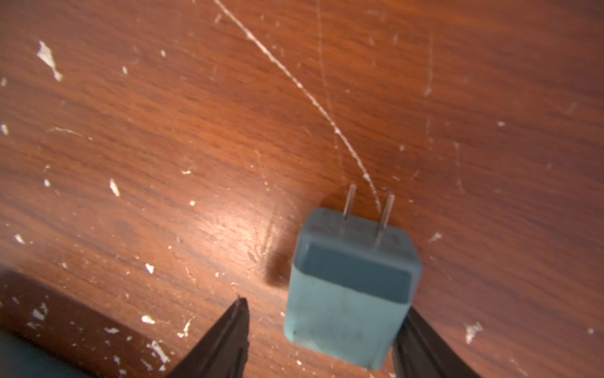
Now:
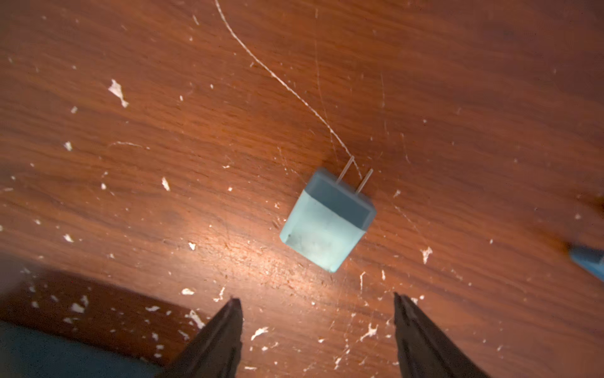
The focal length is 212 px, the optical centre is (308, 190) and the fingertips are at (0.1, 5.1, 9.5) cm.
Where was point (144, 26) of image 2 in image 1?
out of view
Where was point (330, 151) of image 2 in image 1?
[333, 162]
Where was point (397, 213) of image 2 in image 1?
[433, 267]
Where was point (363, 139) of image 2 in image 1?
[388, 148]
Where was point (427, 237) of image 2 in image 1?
[480, 308]
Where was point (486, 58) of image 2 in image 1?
out of view
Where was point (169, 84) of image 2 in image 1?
[108, 50]
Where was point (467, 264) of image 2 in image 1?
[539, 357]
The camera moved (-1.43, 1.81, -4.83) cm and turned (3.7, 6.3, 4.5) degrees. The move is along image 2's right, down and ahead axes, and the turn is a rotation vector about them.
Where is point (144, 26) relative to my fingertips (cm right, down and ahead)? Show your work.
Match in image 1: out of view, so can't triangulate
Depth ~ 13.0 cm
Right of the camera ~ -10.1 cm
Down from the camera ~ -9.4 cm
Offset = (right, down, depth) - fingertips = (-10.1, -9.4, 13.0) - (0.1, 5.1, 9.5) = (-10.2, -14.5, 3.5) cm
Between the fingers? no
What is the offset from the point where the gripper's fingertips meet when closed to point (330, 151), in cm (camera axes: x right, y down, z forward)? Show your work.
Match in image 1: (333, 162)
Lens distortion: small
Corrected for the turn = (333, 162) rotated by (-3.7, -6.3, -4.5) degrees = (308, 175)
Parallax in y = 175 - 151 = 24 px
Pixels from centre = 175 - 190 = -15 px
Depth = (focal length * move down - pixels from centre * move ahead) / parallax = (212 * 1.81 - (-15) * (-4.83)) / 24 = (383.72 - 72.45) / 24 = 311.27 / 24 = 13.0 cm
Right of the camera ~ 1.3 cm
Down from the camera ~ -2.2 cm
Offset = (right, down, depth) - fingertips = (1.3, -2.2, 13.0) - (0.1, 5.1, 9.5) = (1.2, -7.3, 3.5) cm
Between the fingers? no
